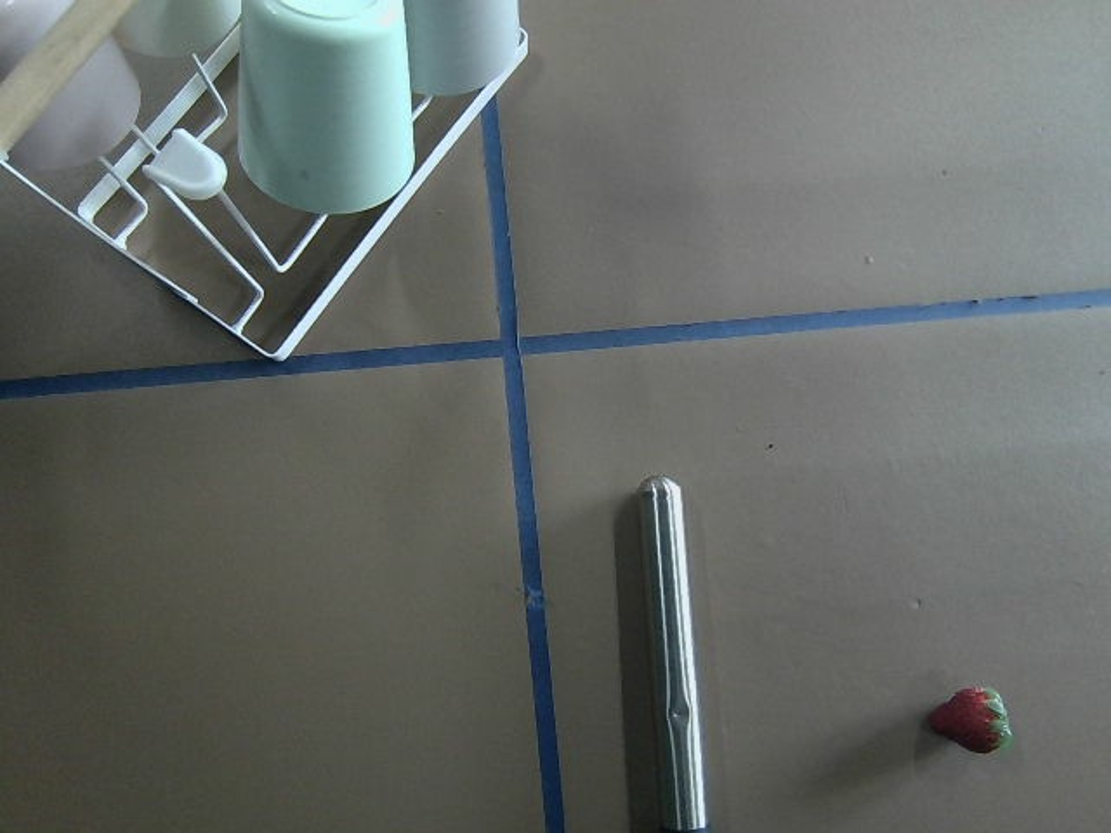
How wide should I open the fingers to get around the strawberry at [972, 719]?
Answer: approx. 3.2cm
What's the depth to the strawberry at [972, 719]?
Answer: approx. 40.4cm
